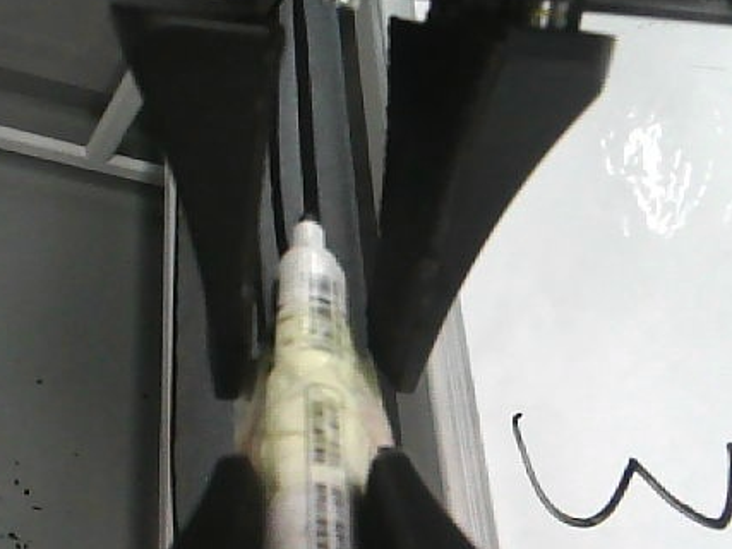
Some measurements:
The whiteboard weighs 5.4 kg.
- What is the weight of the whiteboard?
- The whiteboard weighs 5.4 kg.
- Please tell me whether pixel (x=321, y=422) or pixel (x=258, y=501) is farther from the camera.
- Pixel (x=321, y=422), it's more distant.
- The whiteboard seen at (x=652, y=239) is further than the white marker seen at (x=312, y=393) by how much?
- Approximately 23.5 centimeters.
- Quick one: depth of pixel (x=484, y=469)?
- 35.0 centimeters, roughly.
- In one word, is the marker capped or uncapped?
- Uncapped
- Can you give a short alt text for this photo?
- A robot gripper holds a marker beside a whiteboard with a wavy black line on it.
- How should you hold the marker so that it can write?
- Firmly, with the tip exposed
